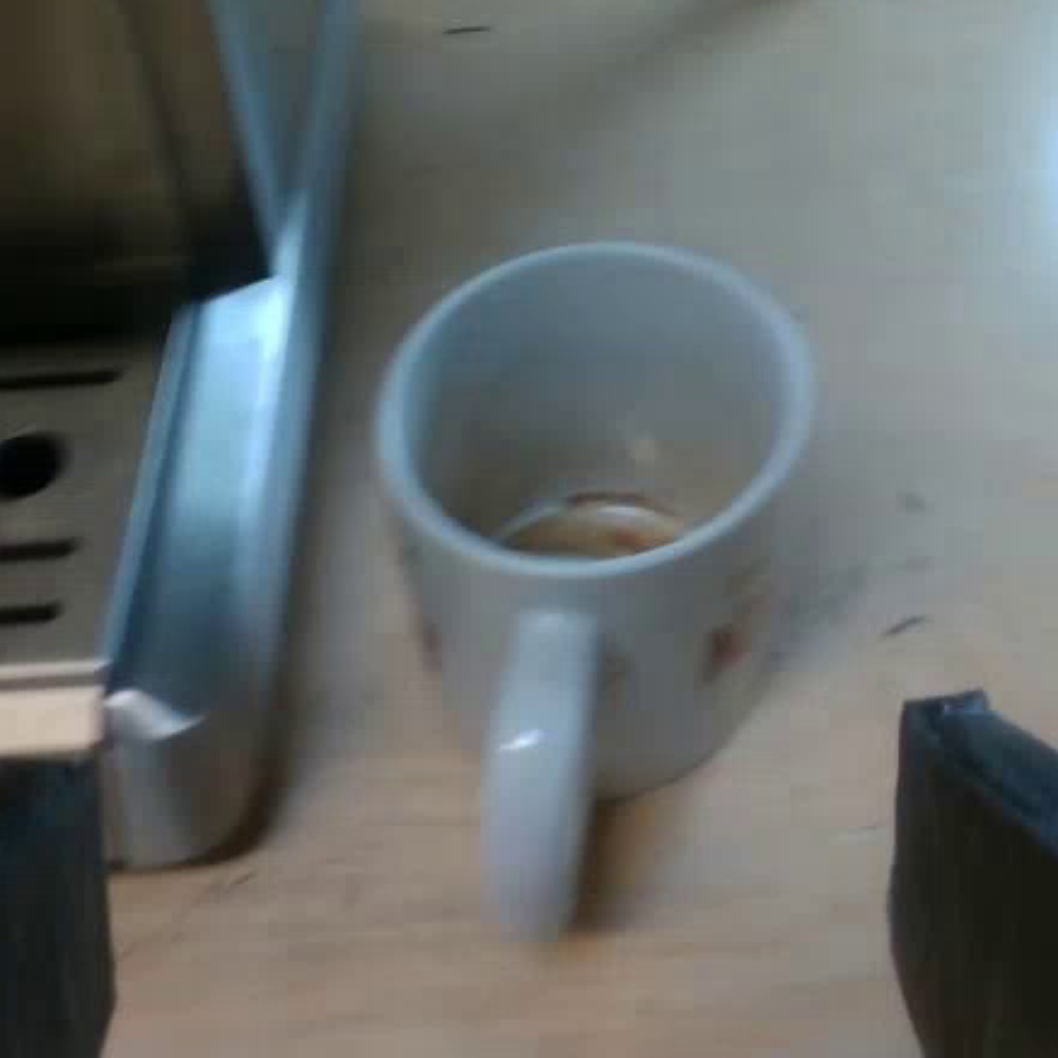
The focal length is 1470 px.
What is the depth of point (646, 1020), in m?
0.31
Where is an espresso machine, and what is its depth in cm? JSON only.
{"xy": [10, 150], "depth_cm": 33.7}
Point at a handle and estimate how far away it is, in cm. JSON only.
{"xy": [542, 725], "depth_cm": 25.9}
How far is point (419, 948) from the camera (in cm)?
32.2
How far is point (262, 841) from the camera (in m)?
0.34
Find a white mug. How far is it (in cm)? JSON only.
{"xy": [621, 387], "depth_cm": 33.1}
